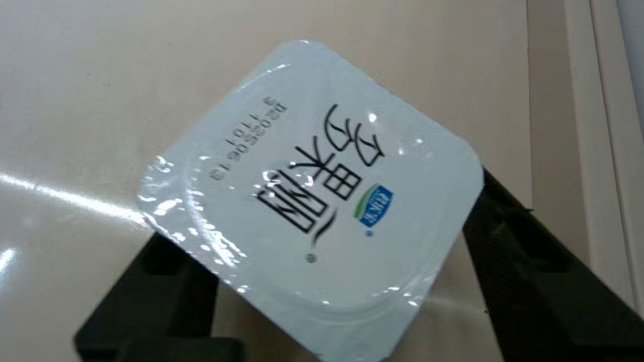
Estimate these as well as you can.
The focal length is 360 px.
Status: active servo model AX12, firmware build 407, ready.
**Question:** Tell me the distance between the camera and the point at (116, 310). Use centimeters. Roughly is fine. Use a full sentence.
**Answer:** Measured from the camera, the point at (116, 310) is 7 cm away.

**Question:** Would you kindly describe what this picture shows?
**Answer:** A sealed container with a white lid bearing dark Chinese characters and a small blue and green logo is between two black gripper fingers, above a shiny beige surface.

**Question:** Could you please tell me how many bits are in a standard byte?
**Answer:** Eight bits.

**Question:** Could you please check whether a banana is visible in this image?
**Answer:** No, there isn't one.

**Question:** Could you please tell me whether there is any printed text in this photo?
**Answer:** Yes, there is.

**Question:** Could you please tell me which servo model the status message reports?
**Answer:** The reported servo model is AX12.

